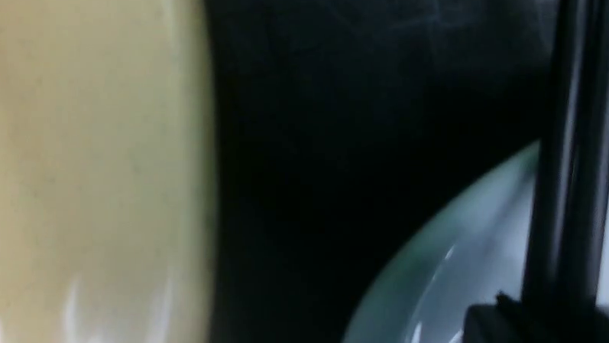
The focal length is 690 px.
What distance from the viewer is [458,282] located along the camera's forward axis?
141 millimetres

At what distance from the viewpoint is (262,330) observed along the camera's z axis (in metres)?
0.154

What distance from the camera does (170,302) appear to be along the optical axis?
15.3 cm

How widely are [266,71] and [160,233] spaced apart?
4.2 centimetres

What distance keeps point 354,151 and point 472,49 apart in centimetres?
3.1

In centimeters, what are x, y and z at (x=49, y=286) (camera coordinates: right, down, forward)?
(-5.7, 2.6, 15.4)

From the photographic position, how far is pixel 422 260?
13.5cm

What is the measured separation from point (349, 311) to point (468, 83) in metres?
0.055

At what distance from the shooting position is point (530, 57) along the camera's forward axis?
0.139 meters

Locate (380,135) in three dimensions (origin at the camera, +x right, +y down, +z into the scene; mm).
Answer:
(16, -8, 144)

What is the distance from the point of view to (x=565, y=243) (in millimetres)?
107

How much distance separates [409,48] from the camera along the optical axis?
0.140m

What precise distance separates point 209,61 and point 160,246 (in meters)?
0.041

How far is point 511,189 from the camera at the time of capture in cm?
13.3

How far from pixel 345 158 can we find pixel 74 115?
5.8 centimetres

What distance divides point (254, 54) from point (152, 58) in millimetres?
21

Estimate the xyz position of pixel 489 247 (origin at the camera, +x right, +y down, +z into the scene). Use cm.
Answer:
(3.7, 1.5, 13.8)

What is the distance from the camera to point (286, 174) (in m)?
0.148
